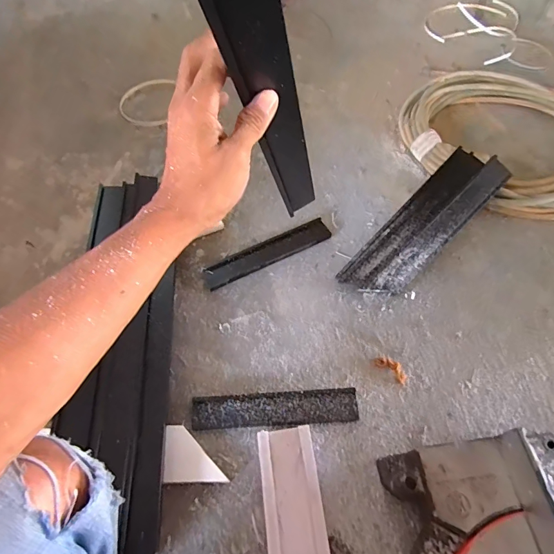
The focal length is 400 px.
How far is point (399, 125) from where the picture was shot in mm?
940

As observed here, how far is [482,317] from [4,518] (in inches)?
27.00

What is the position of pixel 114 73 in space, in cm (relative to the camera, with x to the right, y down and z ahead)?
(-47.6, -59.7, 117.4)

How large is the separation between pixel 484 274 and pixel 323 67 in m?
0.753

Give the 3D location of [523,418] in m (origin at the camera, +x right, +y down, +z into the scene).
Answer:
(0.363, 0.208, 0.591)

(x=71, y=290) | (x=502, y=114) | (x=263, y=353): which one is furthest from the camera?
(x=502, y=114)

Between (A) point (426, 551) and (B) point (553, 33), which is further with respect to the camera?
(B) point (553, 33)

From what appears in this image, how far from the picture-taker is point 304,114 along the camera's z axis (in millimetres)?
1005

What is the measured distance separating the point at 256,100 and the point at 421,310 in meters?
0.504

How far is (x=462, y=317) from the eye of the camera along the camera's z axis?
68.9 cm

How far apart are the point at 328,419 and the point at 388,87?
2.870 ft

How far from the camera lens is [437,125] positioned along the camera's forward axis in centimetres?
95.8

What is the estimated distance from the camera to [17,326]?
246mm

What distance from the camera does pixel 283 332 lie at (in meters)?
0.683

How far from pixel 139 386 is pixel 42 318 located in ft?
1.222

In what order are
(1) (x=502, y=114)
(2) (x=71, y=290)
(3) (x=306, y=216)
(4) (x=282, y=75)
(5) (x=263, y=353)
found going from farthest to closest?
(1) (x=502, y=114)
(3) (x=306, y=216)
(5) (x=263, y=353)
(4) (x=282, y=75)
(2) (x=71, y=290)

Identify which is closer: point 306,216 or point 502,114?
point 306,216

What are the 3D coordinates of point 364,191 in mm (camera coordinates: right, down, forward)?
(187, -183, 860)

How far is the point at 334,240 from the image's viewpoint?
781 mm

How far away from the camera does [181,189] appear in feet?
0.974

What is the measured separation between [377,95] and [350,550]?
39.20 inches

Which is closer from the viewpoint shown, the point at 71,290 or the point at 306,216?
the point at 71,290

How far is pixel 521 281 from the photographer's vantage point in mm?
725
